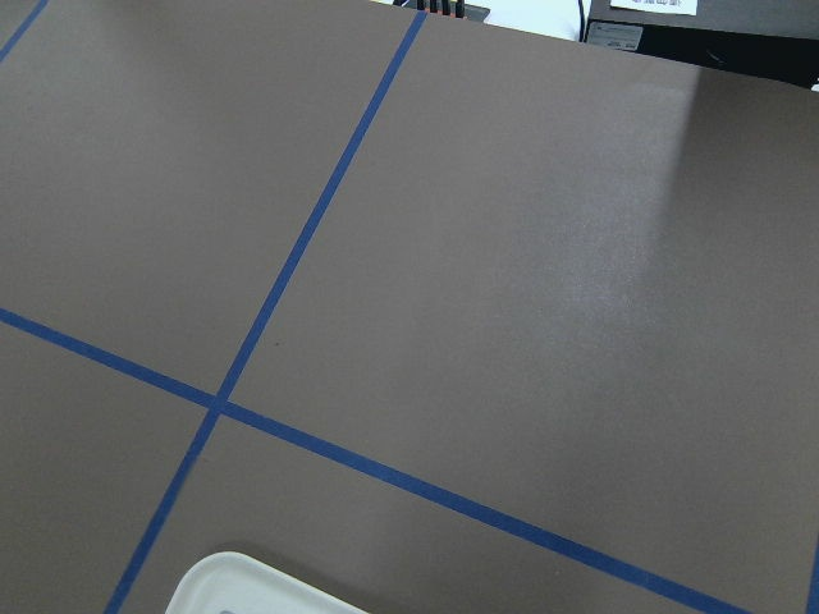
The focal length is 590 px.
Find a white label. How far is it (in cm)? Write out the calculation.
Position in the image: (621, 37)
Edge pixels: (589, 34), (640, 39)
Size in the image = sqrt((640 - 589)^2 + (39 - 34)^2) = 51 px
True size ≈ 4.9 cm
Depth = focal length * true size / size in the image = 590 * 4.9 / 51 = 56.7 cm
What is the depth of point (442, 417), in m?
0.41
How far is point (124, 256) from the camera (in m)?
0.49
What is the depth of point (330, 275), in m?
0.46
